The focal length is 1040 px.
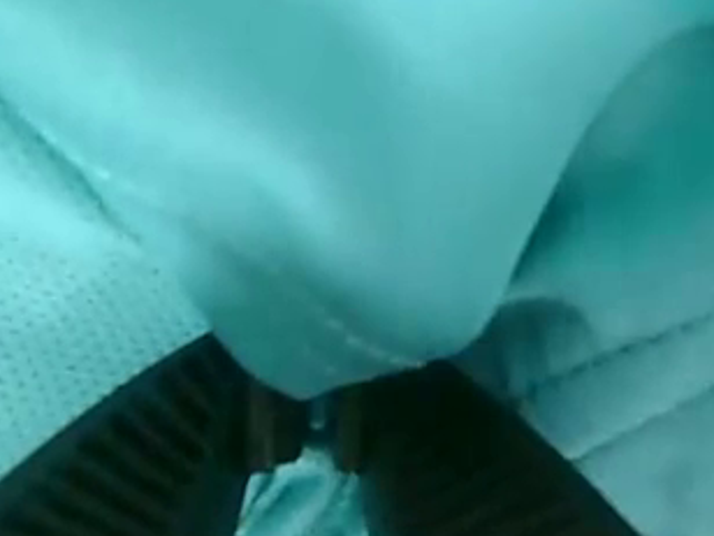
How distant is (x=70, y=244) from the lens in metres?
0.116

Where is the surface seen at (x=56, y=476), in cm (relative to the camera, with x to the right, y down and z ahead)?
(-2.7, 1.9, 9.8)

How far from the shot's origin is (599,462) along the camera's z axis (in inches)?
4.83

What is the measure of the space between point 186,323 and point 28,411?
2.0 centimetres

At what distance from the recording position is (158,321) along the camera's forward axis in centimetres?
12.0

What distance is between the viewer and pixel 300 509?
126mm

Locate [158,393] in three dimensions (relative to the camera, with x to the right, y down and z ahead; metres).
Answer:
(-0.021, 0.013, 0.111)

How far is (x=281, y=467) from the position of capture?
12.2 cm

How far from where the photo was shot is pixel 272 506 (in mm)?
126

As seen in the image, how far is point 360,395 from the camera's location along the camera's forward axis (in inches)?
4.58

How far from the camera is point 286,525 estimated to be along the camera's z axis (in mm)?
127

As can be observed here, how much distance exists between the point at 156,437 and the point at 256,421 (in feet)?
0.046

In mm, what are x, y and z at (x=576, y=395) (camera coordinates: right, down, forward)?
(25, 14, 120)

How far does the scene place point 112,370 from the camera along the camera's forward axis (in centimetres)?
12.1
